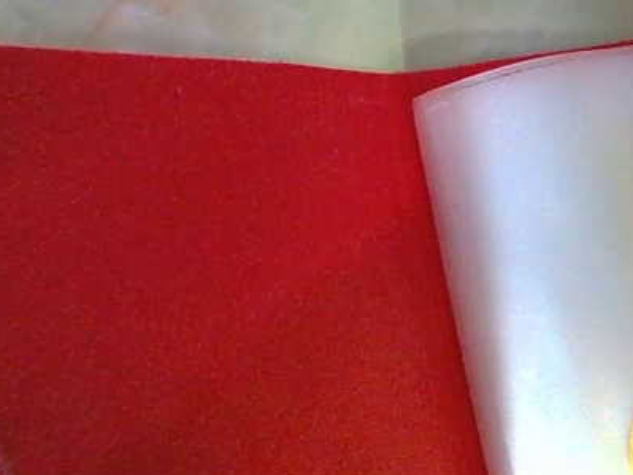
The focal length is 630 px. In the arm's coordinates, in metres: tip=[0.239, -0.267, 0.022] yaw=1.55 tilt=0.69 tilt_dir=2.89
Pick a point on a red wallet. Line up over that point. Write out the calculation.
Red wallet: pixel (202, 286)
Where the gripper would land: (311, 378)
Error right in the image ≈ -0.018 m
Error up in the image ≈ 0.015 m
Image right, in the arm's axes = (cos(yaw), sin(yaw)) = (cos(1.55), sin(1.55)) = (0.021, 1.000)
Image up, in the arm's axes = (-sin(yaw), cos(yaw)) = (-1.000, 0.021)
Move = error right × image right + error up × image up = -0.018 × (0.021, 1.000) + 0.015 × (-1.000, 0.021) = (-0.015, -0.018) m
New position = tip + move = (0.239, -0.267) + (-0.015, -0.018) = (0.224, -0.285) m
Length of the move = √((-0.015)² + (-0.018)²) = 0.023 m
Already lined up (within 0.02 m)? 0.023 ≥ 0.02, so no
